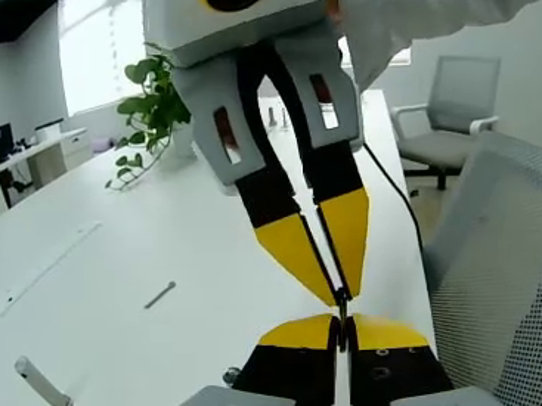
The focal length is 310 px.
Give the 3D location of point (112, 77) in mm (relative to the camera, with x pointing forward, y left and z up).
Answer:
(2947, 1827, 1305)

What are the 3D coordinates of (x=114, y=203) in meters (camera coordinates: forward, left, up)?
(0.653, 0.363, -0.007)

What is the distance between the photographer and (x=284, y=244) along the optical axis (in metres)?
0.13

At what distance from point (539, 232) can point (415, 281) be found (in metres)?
0.14

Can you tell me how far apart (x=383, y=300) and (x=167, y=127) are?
0.70 meters

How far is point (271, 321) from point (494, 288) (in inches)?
8.23

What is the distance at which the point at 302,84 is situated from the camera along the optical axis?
0.427 feet

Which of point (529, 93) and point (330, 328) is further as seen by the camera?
point (529, 93)

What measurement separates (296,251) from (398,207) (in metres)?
0.35

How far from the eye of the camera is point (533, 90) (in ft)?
5.27

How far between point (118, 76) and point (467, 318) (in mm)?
3571

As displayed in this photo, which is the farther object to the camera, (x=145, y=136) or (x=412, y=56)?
(x=412, y=56)

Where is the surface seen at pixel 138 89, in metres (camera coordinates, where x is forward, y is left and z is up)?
(2.881, 1.432, 1.117)

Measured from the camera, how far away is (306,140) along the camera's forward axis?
0.13 metres

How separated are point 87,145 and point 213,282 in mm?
3235

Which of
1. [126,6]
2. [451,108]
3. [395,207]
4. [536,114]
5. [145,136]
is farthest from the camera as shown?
[126,6]

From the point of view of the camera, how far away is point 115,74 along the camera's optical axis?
291.5cm

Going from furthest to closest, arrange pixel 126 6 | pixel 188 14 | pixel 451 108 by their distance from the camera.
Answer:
pixel 126 6
pixel 451 108
pixel 188 14

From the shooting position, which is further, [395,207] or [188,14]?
[395,207]

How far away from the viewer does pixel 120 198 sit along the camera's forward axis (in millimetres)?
670

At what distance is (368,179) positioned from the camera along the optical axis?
541 mm

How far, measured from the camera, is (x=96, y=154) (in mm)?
3251

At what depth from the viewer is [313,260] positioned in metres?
0.13
